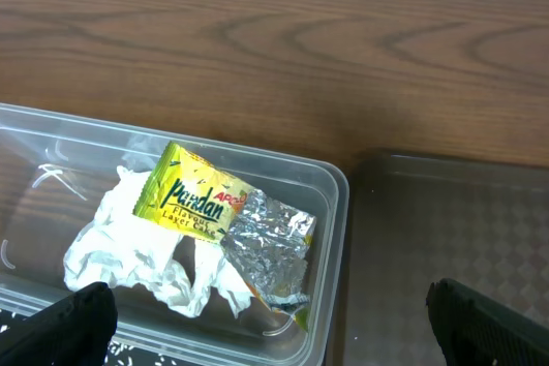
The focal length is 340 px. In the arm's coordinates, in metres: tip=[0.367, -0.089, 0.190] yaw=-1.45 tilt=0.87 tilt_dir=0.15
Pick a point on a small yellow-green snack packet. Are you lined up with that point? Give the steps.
Small yellow-green snack packet: pixel (191, 200)
Spot straight below the gripper: (275, 318)
Offset right in the image ≈ -0.059 m
Offset up in the image ≈ 0.076 m
Image right, in the arm's axes = (cos(yaw), sin(yaw)) = (cos(-1.45), sin(-1.45)) = (0.121, -0.993)
Image up, in the arm's axes = (-sin(yaw), cos(yaw)) = (0.993, 0.121)
Move = offset right * image right + offset up * image up = -0.059 * (0.121, -0.993) + 0.076 * (0.993, 0.121) = (0.068, 0.068) m
Goal = tip + move = (0.367, -0.089) + (0.068, 0.068) = (0.435, -0.021) m
Length of the move = sqrt(0.068^2 + 0.068^2) = 0.096 m
Lined up (within 0.02 m)? 0.096 >= 0.02, so no
